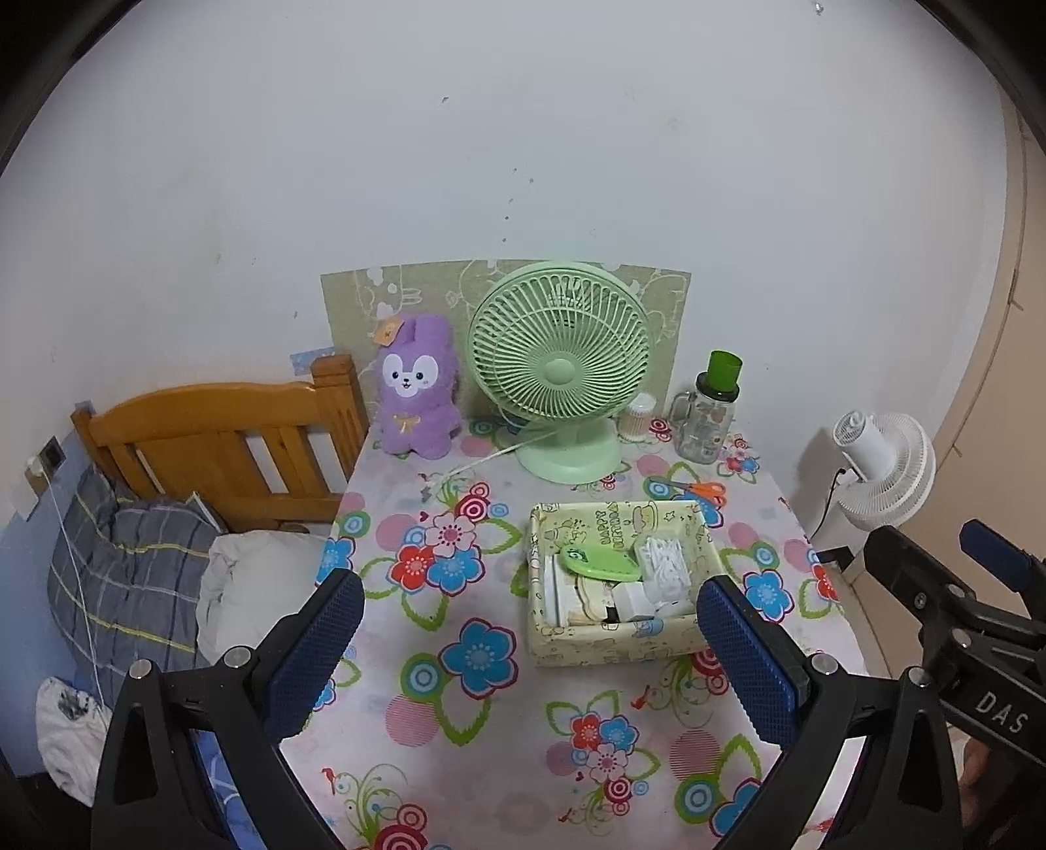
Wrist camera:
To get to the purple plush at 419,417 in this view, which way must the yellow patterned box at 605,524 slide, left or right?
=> Left.
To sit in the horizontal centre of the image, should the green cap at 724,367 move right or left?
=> Left.
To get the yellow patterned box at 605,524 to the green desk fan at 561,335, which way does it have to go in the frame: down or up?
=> Up.
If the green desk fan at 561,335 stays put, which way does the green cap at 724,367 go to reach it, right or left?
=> Left.
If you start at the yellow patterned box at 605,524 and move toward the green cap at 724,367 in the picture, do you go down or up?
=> Up.
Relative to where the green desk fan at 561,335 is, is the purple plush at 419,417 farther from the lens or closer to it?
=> Farther.
